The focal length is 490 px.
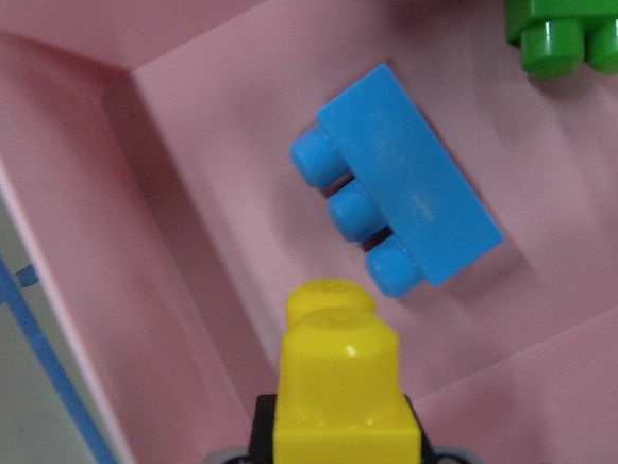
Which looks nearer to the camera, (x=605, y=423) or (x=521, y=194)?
(x=605, y=423)

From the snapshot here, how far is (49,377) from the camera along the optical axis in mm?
245

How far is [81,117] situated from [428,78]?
16.0cm

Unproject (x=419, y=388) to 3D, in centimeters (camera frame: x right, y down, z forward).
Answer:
(5.3, 7.5, 23.5)

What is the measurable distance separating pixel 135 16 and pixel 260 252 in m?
0.117

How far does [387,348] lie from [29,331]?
209 millimetres

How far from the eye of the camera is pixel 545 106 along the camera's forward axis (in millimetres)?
232

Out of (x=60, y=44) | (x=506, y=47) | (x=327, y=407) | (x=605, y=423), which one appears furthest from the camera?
(x=506, y=47)

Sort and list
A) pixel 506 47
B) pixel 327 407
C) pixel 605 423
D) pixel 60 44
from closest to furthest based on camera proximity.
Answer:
pixel 327 407
pixel 605 423
pixel 60 44
pixel 506 47

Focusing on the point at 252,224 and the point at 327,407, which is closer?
the point at 327,407

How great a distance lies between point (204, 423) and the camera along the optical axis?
0.666 ft

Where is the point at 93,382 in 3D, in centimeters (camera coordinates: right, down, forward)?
(-6.9, 4.8, 15.5)

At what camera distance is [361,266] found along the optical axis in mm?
237

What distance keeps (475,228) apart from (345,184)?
0.192 feet

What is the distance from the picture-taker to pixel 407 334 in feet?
0.773

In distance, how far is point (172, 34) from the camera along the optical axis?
23.0 cm

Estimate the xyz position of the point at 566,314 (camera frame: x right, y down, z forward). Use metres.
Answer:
(0.121, 0.039, 0.233)

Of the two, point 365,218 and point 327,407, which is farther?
point 365,218

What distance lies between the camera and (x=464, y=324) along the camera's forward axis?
234mm

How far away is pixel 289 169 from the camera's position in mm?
237

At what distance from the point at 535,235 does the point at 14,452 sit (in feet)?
0.920

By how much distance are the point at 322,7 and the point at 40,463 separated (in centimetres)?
26.6

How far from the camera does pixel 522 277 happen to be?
0.766 feet
